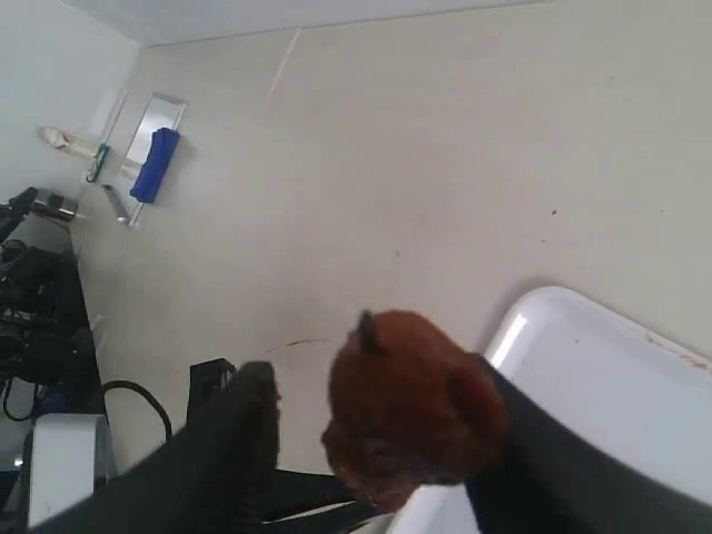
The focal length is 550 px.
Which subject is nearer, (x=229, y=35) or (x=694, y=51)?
(x=694, y=51)

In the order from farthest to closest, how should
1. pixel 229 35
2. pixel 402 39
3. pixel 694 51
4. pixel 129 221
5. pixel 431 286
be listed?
pixel 129 221 > pixel 229 35 > pixel 402 39 > pixel 431 286 > pixel 694 51

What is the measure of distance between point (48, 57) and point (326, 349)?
1.720 m

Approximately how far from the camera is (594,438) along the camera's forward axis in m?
0.286

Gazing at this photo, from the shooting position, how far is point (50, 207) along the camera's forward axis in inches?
72.95

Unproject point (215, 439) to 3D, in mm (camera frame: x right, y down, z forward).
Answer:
(-21, 30, 84)

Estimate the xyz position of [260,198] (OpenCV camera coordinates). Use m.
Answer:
(-0.123, -0.061, 0.723)

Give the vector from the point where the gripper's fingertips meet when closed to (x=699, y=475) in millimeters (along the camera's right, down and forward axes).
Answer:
(152, 69, 125)

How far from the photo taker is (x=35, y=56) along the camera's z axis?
173.8cm

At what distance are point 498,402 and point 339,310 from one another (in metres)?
0.414

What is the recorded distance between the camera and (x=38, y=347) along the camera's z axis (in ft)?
3.467

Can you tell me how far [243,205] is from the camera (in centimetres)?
76.2

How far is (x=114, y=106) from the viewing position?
189.8 centimetres

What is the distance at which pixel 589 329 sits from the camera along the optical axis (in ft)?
1.008

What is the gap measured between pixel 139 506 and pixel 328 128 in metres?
0.598

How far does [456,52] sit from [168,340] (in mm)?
574

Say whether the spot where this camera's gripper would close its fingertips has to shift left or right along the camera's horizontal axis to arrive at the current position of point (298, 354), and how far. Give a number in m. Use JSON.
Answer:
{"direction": "left", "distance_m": 0.055}

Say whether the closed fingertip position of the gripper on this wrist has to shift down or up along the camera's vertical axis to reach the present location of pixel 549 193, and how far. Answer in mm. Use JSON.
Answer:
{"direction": "up", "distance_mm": 68}

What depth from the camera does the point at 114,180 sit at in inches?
59.52

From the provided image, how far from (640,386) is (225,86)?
0.907m

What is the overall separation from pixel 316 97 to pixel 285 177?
10.9cm

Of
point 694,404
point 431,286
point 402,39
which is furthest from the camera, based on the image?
point 402,39

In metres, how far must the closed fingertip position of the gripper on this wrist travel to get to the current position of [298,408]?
0.399

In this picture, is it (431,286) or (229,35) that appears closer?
(431,286)

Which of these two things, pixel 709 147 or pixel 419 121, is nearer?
pixel 709 147

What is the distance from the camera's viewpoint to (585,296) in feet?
1.041

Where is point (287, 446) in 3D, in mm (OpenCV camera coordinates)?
(-59, 180, 493)
